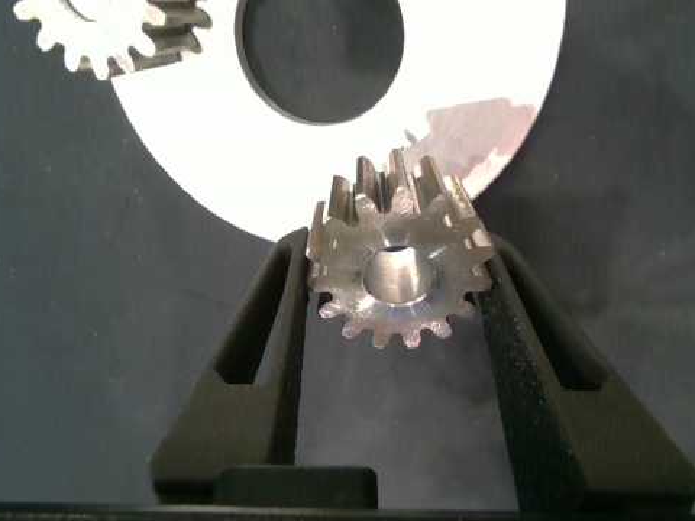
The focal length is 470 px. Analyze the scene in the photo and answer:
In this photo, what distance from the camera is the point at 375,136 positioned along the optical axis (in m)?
0.149

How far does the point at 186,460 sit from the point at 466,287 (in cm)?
6.5

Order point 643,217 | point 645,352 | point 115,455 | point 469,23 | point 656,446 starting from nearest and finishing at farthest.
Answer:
1. point 656,446
2. point 469,23
3. point 643,217
4. point 645,352
5. point 115,455

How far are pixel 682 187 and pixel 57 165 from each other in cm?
22.0

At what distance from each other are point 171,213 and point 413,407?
0.434 ft

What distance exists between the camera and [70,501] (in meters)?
0.274

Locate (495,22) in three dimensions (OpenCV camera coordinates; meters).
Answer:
(0.042, -0.067, 0.130)

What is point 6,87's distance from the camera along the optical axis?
0.162 meters

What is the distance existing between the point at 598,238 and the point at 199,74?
0.145 metres

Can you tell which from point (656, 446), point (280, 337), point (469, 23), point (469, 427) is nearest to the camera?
point (656, 446)

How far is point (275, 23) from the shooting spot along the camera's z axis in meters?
0.141

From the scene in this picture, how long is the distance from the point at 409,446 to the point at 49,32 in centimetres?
20.8

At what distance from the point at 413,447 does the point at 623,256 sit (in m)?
0.127

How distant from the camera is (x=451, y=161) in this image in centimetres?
14.9

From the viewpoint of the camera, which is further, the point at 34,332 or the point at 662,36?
the point at 34,332

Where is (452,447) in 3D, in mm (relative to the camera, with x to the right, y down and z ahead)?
(50, 88, 221)

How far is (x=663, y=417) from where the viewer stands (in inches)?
7.77

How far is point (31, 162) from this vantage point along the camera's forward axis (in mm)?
175

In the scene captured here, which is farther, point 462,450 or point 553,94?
point 462,450

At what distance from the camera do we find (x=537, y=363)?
0.265 ft

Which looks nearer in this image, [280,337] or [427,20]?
[280,337]

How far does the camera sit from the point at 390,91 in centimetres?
14.2

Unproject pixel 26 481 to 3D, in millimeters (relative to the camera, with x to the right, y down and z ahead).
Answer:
(-185, 128, 270)
